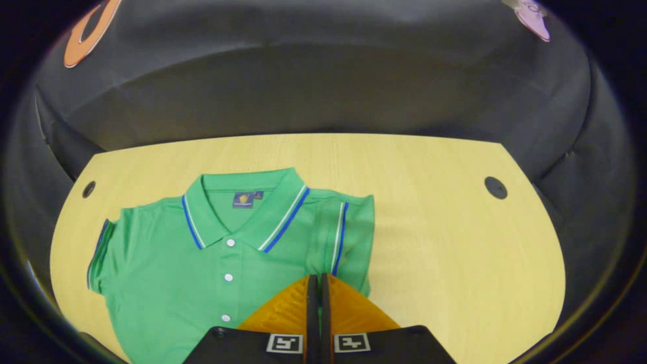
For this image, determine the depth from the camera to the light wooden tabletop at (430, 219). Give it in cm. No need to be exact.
25 cm
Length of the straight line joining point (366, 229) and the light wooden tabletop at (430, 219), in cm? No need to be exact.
10 cm
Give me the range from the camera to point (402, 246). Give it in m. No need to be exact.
0.22 m
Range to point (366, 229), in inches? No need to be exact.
9 in
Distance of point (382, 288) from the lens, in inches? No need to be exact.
7 in
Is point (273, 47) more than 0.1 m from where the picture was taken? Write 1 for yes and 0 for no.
1
